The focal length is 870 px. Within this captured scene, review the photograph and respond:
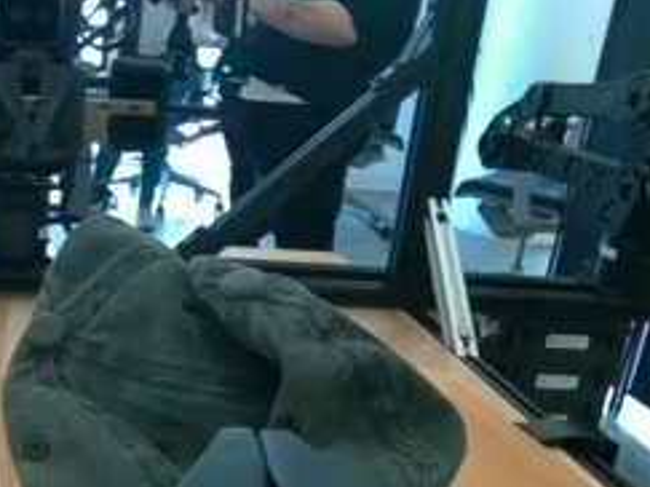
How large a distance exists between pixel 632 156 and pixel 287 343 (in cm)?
67.6

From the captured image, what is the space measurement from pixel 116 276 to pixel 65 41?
0.266 metres

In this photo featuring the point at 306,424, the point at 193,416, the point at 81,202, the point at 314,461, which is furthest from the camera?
the point at 81,202

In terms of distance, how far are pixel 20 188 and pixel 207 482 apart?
672mm

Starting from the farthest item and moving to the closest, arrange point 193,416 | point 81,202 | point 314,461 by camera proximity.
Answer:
point 81,202, point 193,416, point 314,461

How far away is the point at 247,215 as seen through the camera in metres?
0.773

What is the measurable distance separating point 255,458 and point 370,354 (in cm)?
22.3

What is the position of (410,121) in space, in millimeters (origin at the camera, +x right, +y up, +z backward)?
(73, 108, -815)

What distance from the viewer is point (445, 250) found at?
0.801 metres

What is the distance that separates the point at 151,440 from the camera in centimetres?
33.5

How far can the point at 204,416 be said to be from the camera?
0.337 m

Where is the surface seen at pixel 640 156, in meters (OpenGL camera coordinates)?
(0.285, 0.078, -0.860)

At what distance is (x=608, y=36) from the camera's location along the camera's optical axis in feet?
9.325

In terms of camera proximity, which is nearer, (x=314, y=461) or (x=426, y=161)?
(x=314, y=461)

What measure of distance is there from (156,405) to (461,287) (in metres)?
0.480

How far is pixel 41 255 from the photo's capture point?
727 millimetres

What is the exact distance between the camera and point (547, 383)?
908 millimetres

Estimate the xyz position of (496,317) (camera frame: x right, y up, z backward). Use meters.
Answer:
(0.161, -0.073, -0.872)

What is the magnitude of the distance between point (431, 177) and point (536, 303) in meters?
0.170

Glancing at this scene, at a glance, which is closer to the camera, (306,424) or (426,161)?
(306,424)

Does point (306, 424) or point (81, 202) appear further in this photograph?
point (81, 202)

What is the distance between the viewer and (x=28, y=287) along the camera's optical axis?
71.4 centimetres

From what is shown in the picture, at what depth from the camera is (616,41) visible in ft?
9.183
